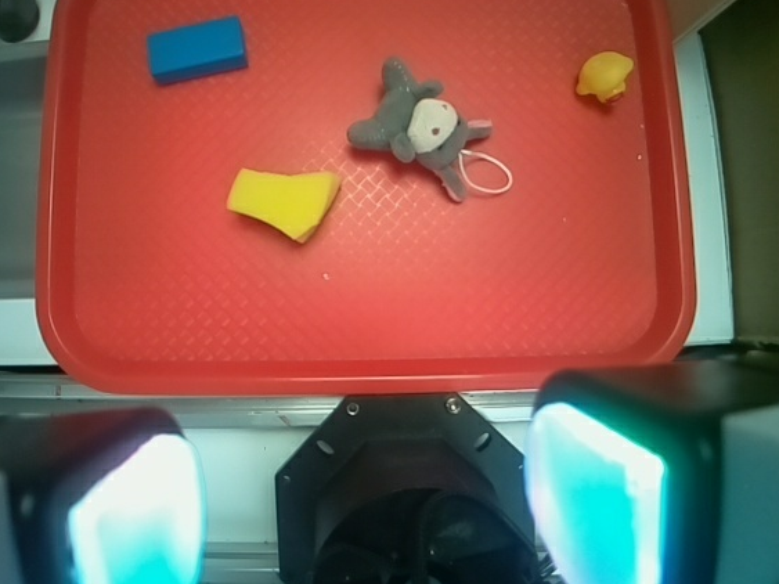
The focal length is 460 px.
What's the grasp width for the little yellow rubber duck seen at (606, 74)?
1. 1.4 cm
2. 2.9 cm
3. 0.7 cm
4. 0.3 cm
2
The length of the blue block seen at (195, 47) is what?
1. 2.9 cm
2. 13.9 cm
3. 6.4 cm
3
The yellow sponge seen at (282, 201) is how far from the small grey stuffed animal seen at (417, 125)?
1. 2.4 cm
2. 4.7 cm
3. 9.4 cm
4. 1.2 cm
3
i need the depth for the yellow sponge seen at (282, 201)
1. 28.1 cm
2. 47.3 cm
3. 79.8 cm
4. 134.6 cm
1
